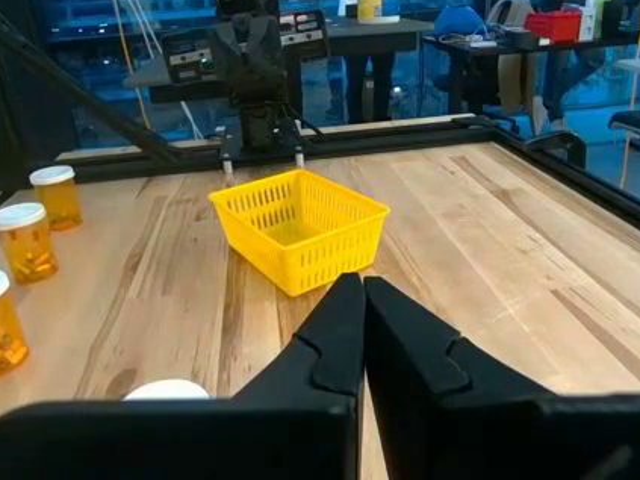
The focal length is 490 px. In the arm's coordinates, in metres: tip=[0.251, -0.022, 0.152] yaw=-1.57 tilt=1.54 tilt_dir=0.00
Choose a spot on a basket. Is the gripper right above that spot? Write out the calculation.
Basket: at (300, 223)
Where the gripper would land: below the image
Gap right in the image ~ -0.049 m
Gap up in the image ~ 0.397 m
Image right, in the arm's axes = (cos(yaw), sin(yaw)) = (cos(-1.57), sin(-1.57)) = (0.001, -1.000)
Image up, in the arm's axes = (-sin(yaw), cos(yaw)) = (1.000, 0.001)
Move = gap right * image right + gap up * image up = -0.049 * (0.001, -1.000) + 0.397 * (1.000, 0.001) = (0.397, 0.049) m
Target = tip + move = (0.251, -0.022) + (0.397, 0.049) = (0.648, 0.027) m
Length of the move = sqrt(0.397**2 + 0.049**2) = 0.400 m
Lined up (within 0.02 m)? 0.400 >= 0.02, so no
